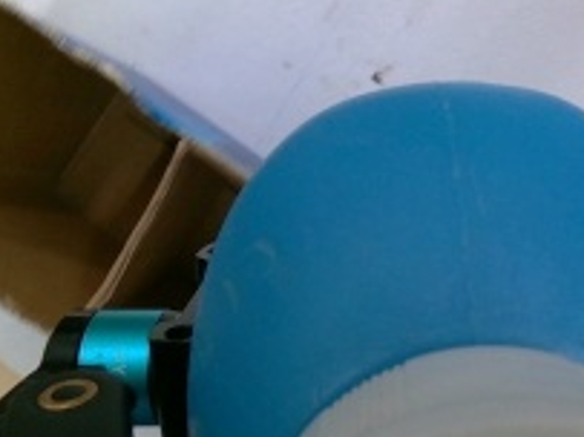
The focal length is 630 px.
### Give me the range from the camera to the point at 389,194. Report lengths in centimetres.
Roughly 8.9 centimetres

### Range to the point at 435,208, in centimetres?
Roughly 8.6 centimetres

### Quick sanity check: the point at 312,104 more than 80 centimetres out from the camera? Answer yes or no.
No

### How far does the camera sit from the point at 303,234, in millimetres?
Roughly 90 millimetres

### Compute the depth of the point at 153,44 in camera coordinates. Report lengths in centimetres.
Roughly 42.0 centimetres

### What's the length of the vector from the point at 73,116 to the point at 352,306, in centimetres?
Roughly 35.4 centimetres

